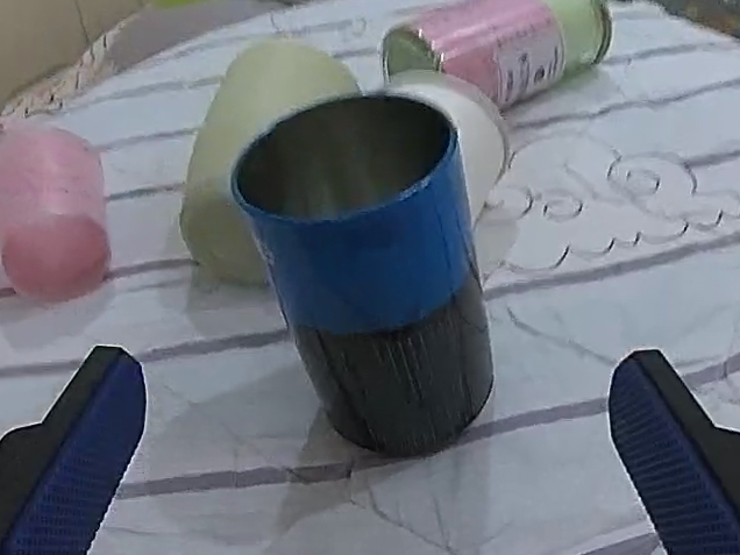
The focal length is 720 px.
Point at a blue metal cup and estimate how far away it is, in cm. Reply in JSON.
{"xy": [408, 322], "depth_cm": 19.9}
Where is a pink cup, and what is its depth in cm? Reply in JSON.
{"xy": [40, 176], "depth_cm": 31.3}
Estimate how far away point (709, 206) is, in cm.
31.9
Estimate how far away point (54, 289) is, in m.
0.311
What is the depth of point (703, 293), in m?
0.274
